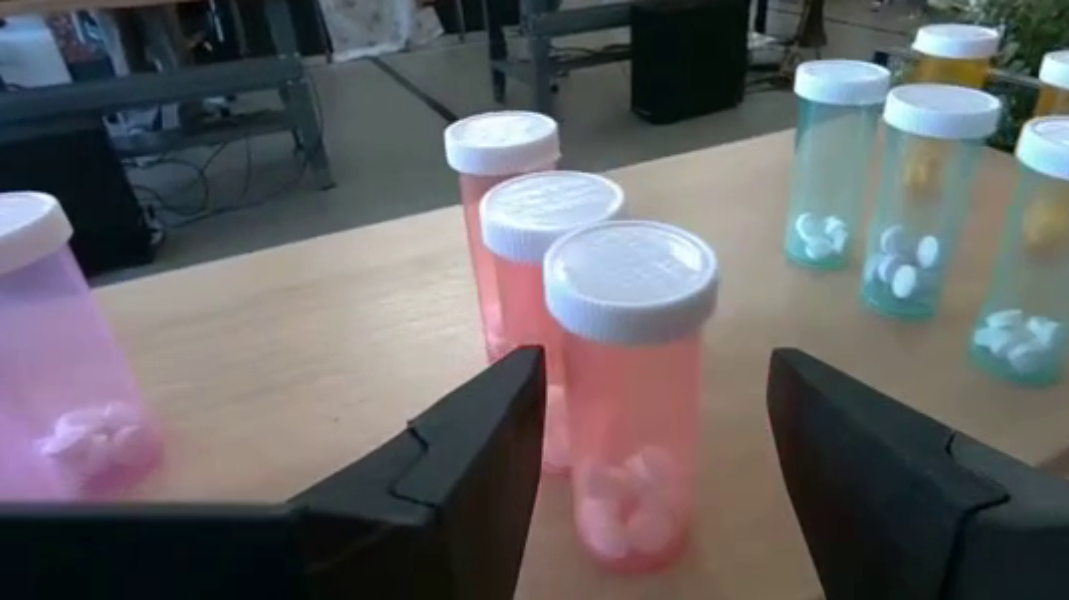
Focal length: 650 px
[request] The white cap @ x=630, y=269 — how wide is it in reality?
[reply] 2.5 centimetres
